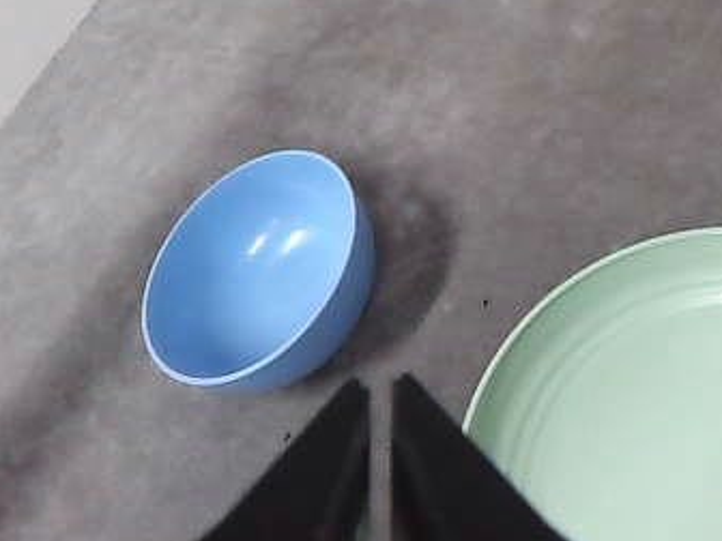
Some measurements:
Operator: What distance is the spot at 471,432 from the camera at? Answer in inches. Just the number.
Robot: 16.2
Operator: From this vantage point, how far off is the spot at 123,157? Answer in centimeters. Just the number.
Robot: 70.8
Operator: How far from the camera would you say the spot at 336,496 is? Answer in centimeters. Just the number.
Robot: 9.3
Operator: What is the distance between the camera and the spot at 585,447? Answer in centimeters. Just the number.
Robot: 40.2
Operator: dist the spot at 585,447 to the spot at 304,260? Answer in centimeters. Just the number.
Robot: 20.0
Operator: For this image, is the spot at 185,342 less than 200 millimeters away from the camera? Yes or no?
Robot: no
